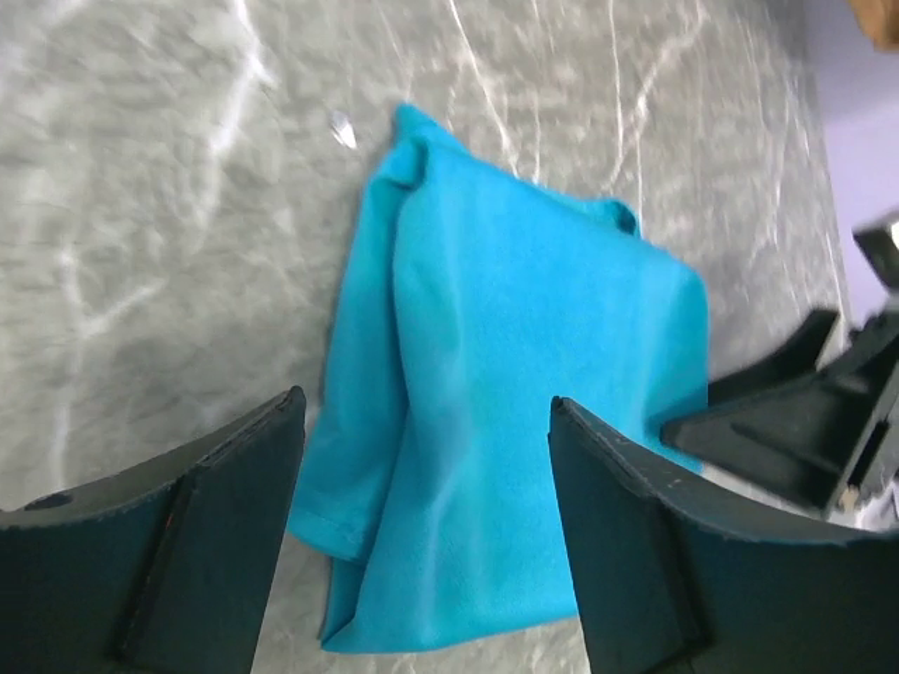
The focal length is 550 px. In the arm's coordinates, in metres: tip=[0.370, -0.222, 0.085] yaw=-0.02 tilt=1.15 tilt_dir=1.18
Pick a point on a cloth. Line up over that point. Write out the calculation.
Cloth: pixel (497, 294)
Going straight down, the gripper lands at: (320, 407)
Gap right in the image ≈ 0.065 m
Gap up in the image ≈ 0.048 m
Image right, in the arm's axes = (cos(yaw), sin(yaw)) = (cos(-0.02), sin(-0.02)) = (1.000, -0.020)
Image up, in the arm's axes = (-sin(yaw), cos(yaw)) = (0.020, 1.000)
Move = gap right × image right + gap up × image up = 0.065 × (1.000, -0.020) + 0.048 × (0.020, 1.000) = (0.066, 0.047) m
Target = tip + move = (0.370, -0.222) + (0.066, 0.047) = (0.436, -0.175) m
Distance to move = √(0.066² + 0.047²) = 0.081 m
Lined up already (within 0.02 m)? 0.081 ≥ 0.02, so no
